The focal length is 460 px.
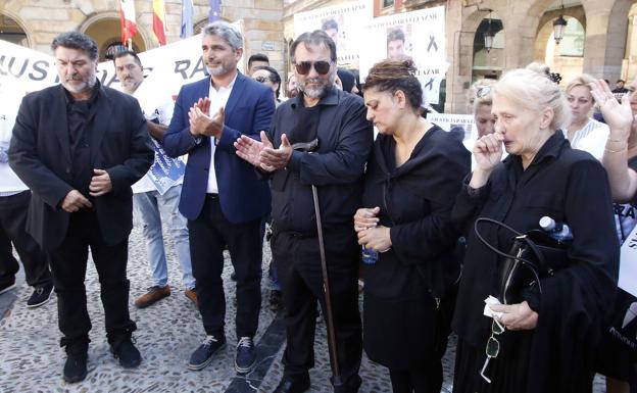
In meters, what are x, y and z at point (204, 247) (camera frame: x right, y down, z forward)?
(-0.76, 0.34, 3.05)

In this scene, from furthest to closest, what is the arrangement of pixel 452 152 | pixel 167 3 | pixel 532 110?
pixel 167 3
pixel 452 152
pixel 532 110

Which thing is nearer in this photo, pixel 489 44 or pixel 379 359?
pixel 379 359

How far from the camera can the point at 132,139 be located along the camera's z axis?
9.98 ft

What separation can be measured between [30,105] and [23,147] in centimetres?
27

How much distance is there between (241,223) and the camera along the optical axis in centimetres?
295

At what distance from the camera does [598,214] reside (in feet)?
5.14

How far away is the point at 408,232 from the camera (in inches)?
82.3

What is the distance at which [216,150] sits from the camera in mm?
2896

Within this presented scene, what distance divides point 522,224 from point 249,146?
4.61 ft

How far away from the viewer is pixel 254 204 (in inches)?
117

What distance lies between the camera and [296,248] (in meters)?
2.53

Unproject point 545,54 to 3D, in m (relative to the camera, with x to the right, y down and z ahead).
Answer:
(8.57, -5.36, 17.27)

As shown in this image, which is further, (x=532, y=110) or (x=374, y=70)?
(x=374, y=70)

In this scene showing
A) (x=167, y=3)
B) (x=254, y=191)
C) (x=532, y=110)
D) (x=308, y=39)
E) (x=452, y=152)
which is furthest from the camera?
(x=167, y=3)

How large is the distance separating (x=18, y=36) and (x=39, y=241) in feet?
44.7

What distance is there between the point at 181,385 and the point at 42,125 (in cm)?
182

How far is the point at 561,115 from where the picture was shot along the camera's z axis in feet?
5.69

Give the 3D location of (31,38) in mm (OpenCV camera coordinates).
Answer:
(-6459, -3556, 10281)

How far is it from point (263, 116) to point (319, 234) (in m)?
0.98

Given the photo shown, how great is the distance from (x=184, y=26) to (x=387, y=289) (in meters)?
7.34

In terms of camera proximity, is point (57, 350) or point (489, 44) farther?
point (489, 44)

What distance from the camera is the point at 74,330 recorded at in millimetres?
2975
